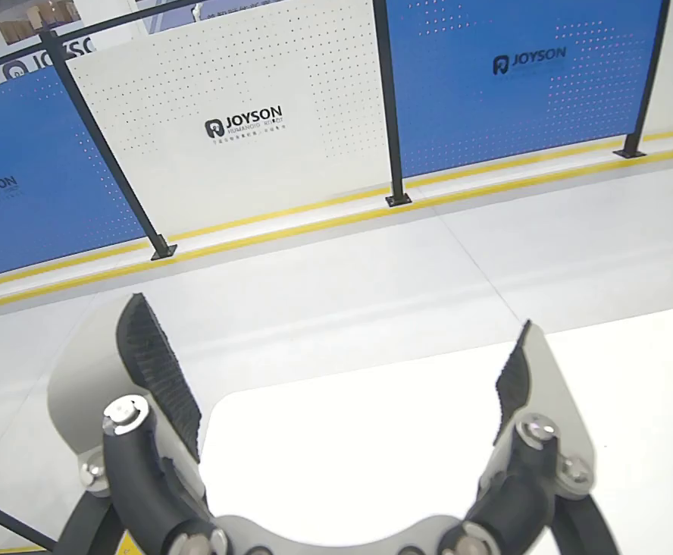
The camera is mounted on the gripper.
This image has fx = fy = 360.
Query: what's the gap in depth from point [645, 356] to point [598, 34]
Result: ~1.40 m
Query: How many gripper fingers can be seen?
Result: There are two gripper fingers in view.
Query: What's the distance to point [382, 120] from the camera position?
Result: ~1.96 m
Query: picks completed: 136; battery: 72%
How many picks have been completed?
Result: 136 picks
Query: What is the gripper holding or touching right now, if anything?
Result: Nothing, it's empty
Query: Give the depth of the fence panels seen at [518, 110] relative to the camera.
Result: ~1.97 m
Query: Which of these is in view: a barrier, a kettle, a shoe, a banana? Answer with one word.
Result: Barrier
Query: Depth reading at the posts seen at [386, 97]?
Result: ~1.89 m
